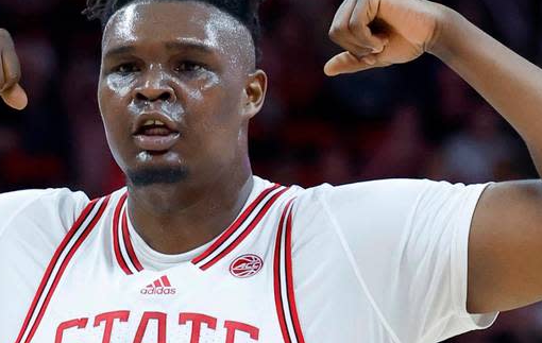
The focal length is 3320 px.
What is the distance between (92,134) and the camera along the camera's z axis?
19.8 metres

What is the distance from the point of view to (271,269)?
5.76 meters

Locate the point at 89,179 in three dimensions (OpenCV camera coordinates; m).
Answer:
(-1.05, 0.05, 19.29)

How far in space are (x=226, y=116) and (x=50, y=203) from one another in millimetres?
579

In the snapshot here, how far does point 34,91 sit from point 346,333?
15046mm

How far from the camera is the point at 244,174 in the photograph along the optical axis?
611 cm

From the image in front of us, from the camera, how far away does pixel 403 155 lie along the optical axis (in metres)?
20.1

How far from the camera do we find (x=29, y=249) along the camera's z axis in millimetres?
6082

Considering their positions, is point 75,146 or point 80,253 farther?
point 75,146

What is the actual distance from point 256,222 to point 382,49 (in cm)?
49

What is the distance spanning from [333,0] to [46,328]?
54.5 feet

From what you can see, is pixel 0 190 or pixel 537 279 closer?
pixel 537 279

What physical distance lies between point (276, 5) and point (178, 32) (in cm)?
1696

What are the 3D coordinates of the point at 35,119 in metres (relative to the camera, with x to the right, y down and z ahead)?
(-1.42, -0.31, 20.02)

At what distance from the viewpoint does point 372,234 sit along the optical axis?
5693mm

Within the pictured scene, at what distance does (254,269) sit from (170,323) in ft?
0.73

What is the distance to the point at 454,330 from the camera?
581 cm

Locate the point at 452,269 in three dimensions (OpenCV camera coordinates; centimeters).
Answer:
(30, 16, 556)

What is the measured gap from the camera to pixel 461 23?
5625mm

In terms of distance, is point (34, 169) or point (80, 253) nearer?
point (80, 253)

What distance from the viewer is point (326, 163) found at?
1985 centimetres
